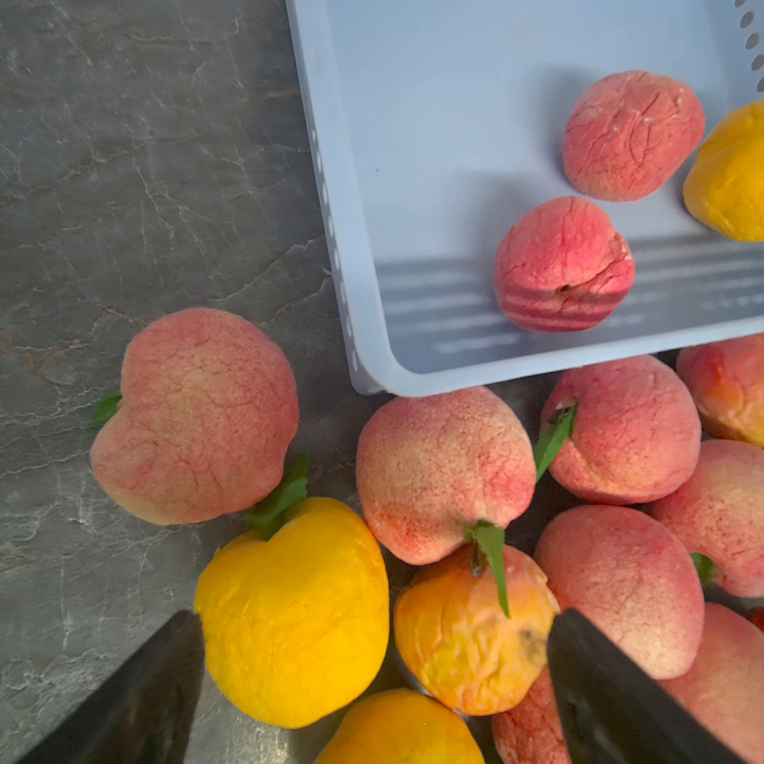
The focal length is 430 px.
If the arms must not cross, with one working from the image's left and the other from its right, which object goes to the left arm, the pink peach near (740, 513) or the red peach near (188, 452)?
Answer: the red peach
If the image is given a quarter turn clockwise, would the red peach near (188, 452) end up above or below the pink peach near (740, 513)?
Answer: above
